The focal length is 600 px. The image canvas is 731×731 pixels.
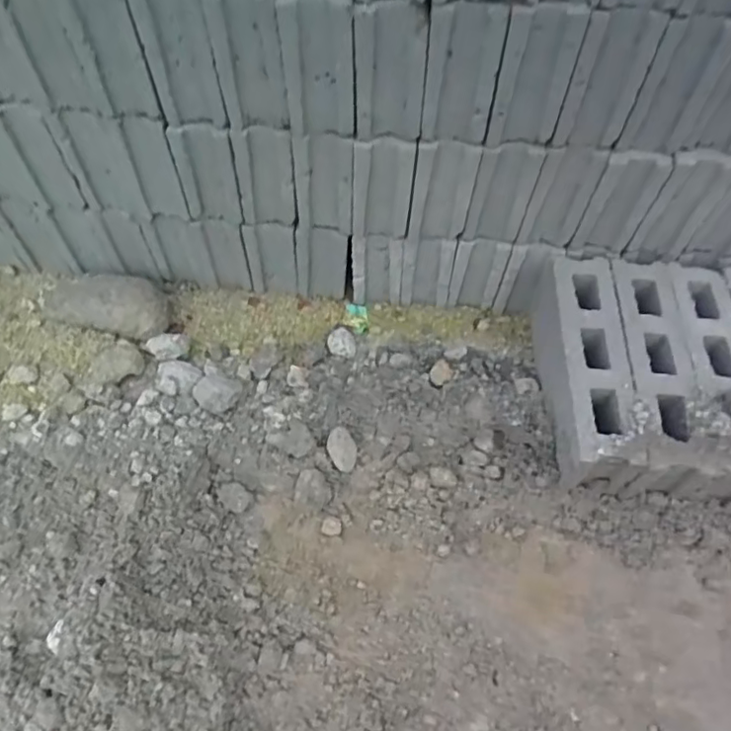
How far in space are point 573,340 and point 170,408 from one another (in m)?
0.715

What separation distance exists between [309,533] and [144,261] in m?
0.653

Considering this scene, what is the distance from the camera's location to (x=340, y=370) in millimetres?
1160

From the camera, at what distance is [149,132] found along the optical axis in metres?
0.954

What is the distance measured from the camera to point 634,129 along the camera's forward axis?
0.918m

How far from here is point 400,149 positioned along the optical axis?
3.091 ft

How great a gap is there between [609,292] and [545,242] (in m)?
0.146

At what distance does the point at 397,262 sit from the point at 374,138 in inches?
10.97

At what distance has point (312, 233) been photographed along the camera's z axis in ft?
3.677

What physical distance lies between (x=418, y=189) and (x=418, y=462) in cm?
46.8

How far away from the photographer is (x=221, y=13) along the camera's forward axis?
2.550 feet

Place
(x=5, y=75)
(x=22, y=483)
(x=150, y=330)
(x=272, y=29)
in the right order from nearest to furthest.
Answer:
(x=272, y=29)
(x=5, y=75)
(x=22, y=483)
(x=150, y=330)

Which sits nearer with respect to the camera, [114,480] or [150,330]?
[114,480]

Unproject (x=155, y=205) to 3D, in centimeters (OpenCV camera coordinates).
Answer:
(-38.2, -29.0, 109.1)

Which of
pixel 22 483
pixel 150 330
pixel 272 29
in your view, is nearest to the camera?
pixel 272 29

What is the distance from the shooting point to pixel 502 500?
1.010 m

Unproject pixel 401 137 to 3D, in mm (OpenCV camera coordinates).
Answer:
(55, -349, 921)

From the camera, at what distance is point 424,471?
1.023 metres

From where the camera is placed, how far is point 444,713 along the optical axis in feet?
2.797

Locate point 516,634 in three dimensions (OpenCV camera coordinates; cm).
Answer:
(23.3, 41.6, 92.8)

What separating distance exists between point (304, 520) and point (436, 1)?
0.789m

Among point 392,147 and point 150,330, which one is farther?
point 150,330
